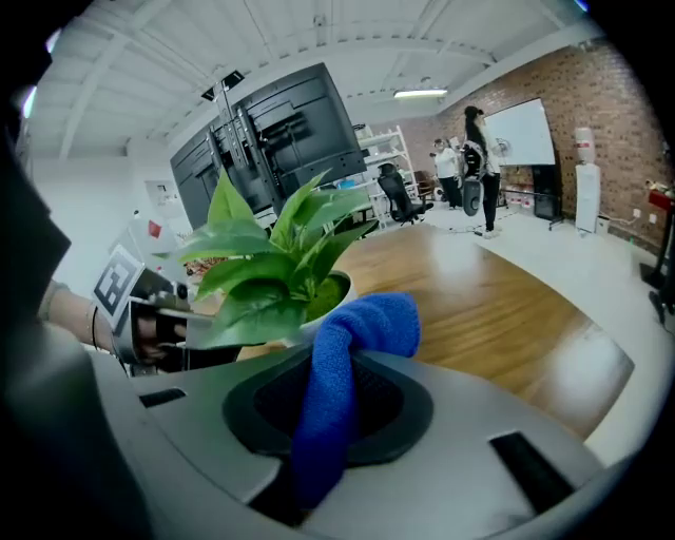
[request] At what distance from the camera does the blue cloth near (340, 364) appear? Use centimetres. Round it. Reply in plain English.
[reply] 8 cm from the camera.
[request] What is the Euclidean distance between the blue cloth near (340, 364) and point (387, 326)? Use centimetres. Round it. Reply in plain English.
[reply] Approximately 4 cm.
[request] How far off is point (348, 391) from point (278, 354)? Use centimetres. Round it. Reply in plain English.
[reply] 4 cm
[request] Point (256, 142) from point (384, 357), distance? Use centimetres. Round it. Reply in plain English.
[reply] Around 86 cm, point to point.
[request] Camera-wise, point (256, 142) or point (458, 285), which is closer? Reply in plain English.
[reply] Looks like point (458, 285).
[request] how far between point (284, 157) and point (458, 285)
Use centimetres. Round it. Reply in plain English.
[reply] Around 86 cm.
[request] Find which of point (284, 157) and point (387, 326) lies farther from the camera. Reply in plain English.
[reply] Probably point (284, 157).
